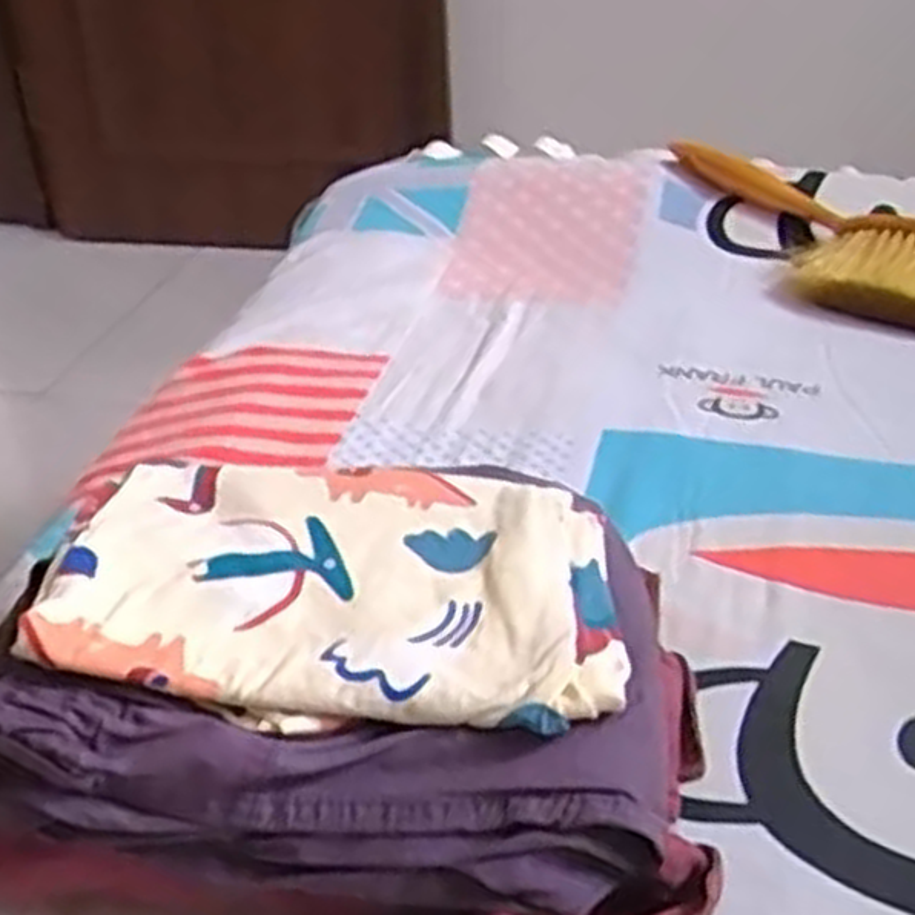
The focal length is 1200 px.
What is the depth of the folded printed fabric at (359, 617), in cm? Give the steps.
Opposite edges: (12, 648), (628, 655)
Actual size ~ 26.0 cm
Apparent size = sqrt((628 - 12)**2 + (655 - 648)**2) = 616 px
Depth = focal length * actual size / apparent size = 1200 * 26.0 / 616 = 50.6 cm
